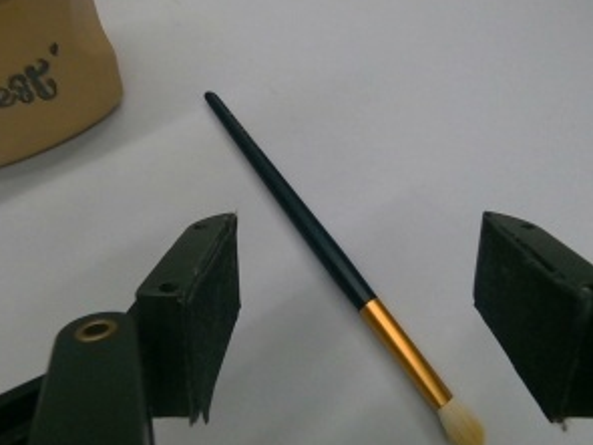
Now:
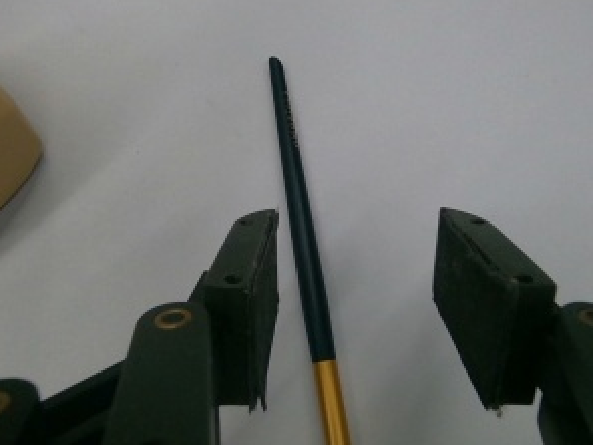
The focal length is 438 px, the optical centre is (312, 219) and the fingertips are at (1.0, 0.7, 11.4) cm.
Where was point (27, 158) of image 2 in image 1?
[108, 99]
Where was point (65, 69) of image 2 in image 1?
[156, 47]
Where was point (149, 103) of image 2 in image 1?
[221, 83]
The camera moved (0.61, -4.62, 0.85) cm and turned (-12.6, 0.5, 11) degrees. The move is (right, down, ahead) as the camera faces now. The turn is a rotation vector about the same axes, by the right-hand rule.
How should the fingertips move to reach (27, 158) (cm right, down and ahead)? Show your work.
Same point in image 1: (108, 99)
Lens distortion: small
Corrected for the turn = (108, 99) rotated by (12.6, -0.5, -11) degrees = (56, 34)
Parallax in y = 34 - 158 = -124 px
Pixels from centre = 34 - 219 = -185 px
Depth = (focal length · move down - pixels from centre · move ahead) / parallax = (438 · (-4.62) - (-185) · 0.85) / (-124) = (-2023.56 - (-157.25)) / (-124) = -1866.31 / (-124) = 15.1 cm
Right of the camera = (x - centre x) · depth / focal length = (27 - 312) · 15.1 / 438 = -9.8 cm
Down from the camera = (y - centre y) · depth / focal length = (158 - 219) · 15.1 / 438 = -2.1 cm
Offset = (right, down, depth) - fingertips = (-9.8, -2.1, 15.1) - (1.0, 0.7, 11.4) = (-10.8, -2.8, 3.7) cm
If I closed now, would that point be between the fingertips? no
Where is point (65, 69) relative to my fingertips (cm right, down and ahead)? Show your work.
Same point in image 1: (156, 47)
Lens distortion: small
Corrected for the turn = (156, 47) rotated by (12.6, -0.5, -11) degrees = (90, -38)
Parallax in y = -38 - 69 = -107 px
Pixels from centre = -38 - 219 = -257 px
Depth = (focal length · move down - pixels from centre · move ahead) / parallax = (438 · (-4.62) - (-257) · 0.85) / (-107) = (-2023.56 - (-218.45)) / (-107) = -1805.11 / (-107) = 16.9 cm
Right of the camera = (x - centre x) · depth / focal length = (65 - 312) · 16.9 / 438 = -9.5 cm
Down from the camera = (y - centre y) · depth / focal length = (69 - 219) · 16.9 / 438 = -5.8 cm
Offset = (right, down, depth) - fingertips = (-9.5, -5.8, 16.9) - (1.0, 0.7, 11.4) = (-10.5, -6.5, 5.5) cm
If I closed now, would that point be between the fingertips? no
